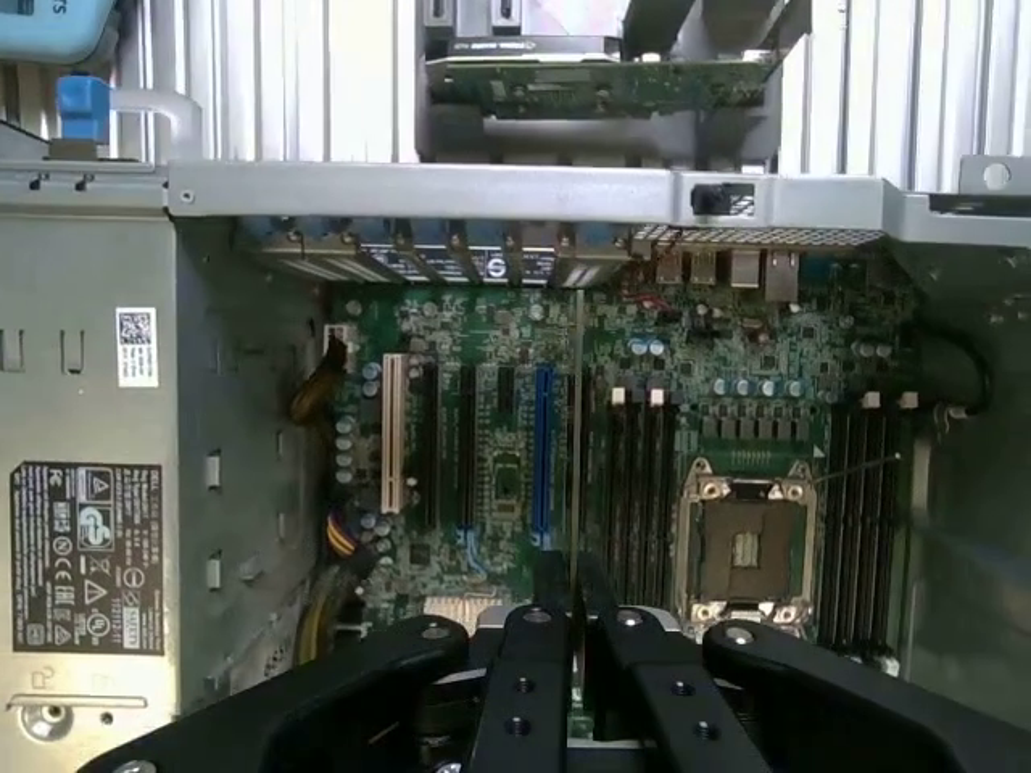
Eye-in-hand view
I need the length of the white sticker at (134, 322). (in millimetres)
Looks like 26mm.
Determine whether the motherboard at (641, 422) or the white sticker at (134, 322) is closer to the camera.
The closer one is the white sticker.
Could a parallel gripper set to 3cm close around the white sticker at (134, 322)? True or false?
true
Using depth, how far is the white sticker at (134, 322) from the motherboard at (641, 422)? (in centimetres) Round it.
I'd say 24cm.
